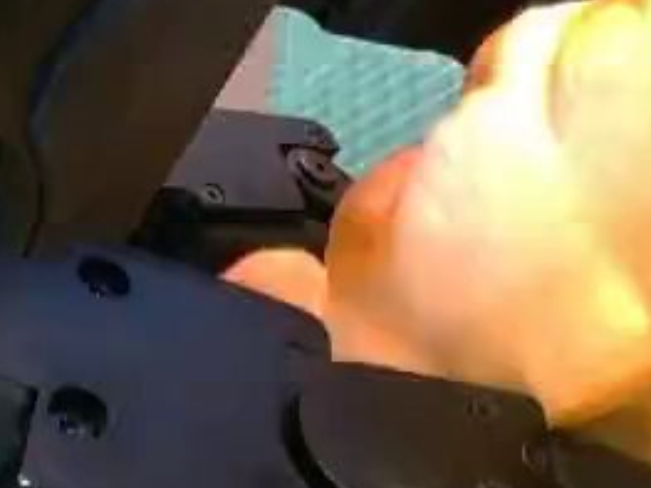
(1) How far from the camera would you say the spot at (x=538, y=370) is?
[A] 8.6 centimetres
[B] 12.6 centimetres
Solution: A
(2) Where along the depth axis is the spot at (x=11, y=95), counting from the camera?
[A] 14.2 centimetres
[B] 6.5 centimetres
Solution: B
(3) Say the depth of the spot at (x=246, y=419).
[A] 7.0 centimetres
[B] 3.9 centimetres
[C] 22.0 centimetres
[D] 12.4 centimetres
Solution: A
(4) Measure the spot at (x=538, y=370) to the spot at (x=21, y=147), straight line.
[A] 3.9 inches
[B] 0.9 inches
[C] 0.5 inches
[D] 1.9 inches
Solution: D
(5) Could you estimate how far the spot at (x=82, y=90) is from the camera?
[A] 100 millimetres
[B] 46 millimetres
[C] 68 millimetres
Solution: C
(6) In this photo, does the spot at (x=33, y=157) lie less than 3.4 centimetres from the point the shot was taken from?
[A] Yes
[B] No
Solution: B
